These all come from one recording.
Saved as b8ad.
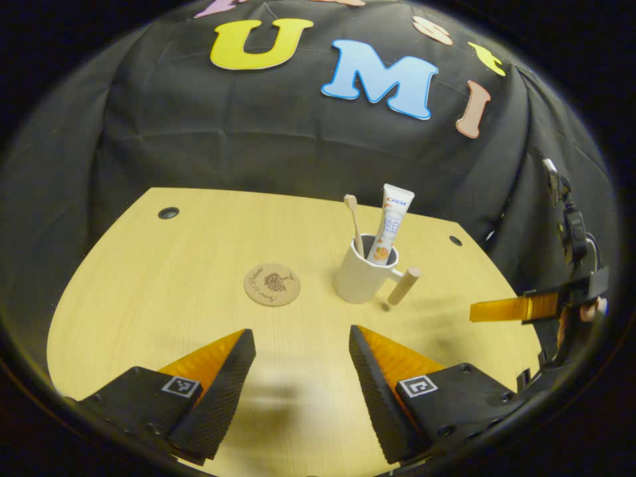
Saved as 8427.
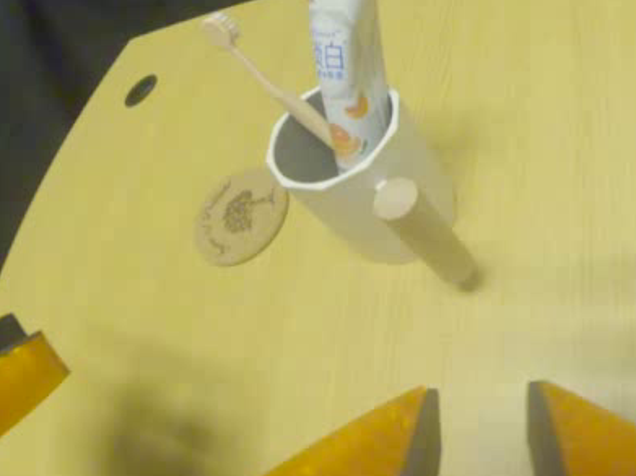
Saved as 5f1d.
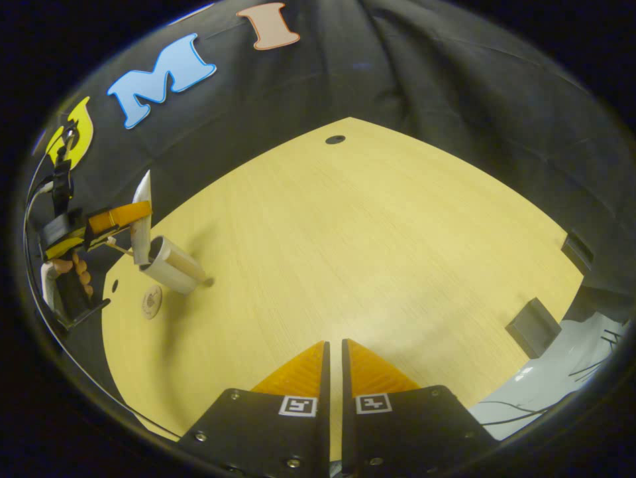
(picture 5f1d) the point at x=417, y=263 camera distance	9.6 in
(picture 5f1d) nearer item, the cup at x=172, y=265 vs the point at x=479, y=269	The point at x=479, y=269
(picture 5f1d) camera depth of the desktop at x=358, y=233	11.9 in
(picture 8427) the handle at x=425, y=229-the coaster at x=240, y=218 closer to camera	The handle
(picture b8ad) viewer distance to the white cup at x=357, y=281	13.6 in
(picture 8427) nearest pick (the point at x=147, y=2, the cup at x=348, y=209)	The cup at x=348, y=209
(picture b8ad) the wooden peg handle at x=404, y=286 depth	12.4 in
